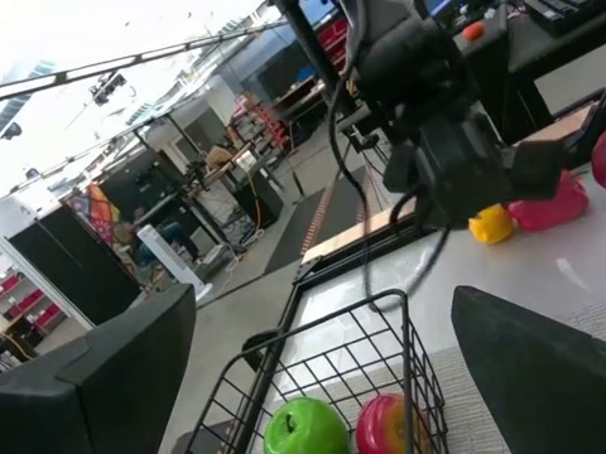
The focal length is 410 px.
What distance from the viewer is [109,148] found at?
4.909 m

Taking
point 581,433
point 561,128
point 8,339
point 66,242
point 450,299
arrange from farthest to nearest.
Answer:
point 66,242 > point 8,339 > point 561,128 > point 450,299 > point 581,433

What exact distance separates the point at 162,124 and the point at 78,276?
207.1 cm

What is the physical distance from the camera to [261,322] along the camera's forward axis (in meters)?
2.757

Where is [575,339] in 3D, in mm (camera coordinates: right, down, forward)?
(49, 20, 75)

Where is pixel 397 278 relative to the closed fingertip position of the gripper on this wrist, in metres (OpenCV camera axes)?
(0.132, 0.056, 0.503)

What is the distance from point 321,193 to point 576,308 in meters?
4.000

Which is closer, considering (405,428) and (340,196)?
(405,428)

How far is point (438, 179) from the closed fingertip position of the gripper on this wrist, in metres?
0.246

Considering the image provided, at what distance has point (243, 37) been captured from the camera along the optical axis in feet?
16.486

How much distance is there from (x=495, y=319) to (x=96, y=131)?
5.509 meters

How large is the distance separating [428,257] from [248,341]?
12.29 inches

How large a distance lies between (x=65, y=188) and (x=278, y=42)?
10.356 feet

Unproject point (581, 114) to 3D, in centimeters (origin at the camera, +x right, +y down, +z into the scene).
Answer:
(43.8, -17.8, 65.6)

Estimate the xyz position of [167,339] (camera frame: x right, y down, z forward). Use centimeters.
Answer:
(-2.9, 2.4, 8.5)

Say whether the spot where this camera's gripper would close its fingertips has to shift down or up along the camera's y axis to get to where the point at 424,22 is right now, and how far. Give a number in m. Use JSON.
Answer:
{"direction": "up", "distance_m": 0.181}

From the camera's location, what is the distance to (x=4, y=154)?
4.308 m

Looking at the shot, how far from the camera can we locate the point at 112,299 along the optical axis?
16.107 feet

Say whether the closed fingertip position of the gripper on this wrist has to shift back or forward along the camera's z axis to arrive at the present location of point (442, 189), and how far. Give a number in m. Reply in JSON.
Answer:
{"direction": "forward", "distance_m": 0.222}

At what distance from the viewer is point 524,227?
1.690 ft

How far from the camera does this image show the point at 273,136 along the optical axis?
5.238 m

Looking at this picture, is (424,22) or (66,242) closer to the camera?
(424,22)

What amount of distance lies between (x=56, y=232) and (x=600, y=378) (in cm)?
545.5

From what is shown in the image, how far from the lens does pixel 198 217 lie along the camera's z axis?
4.352 metres

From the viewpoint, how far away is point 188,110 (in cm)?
501.0

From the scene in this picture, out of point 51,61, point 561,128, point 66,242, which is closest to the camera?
point 561,128

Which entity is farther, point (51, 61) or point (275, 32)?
point (275, 32)
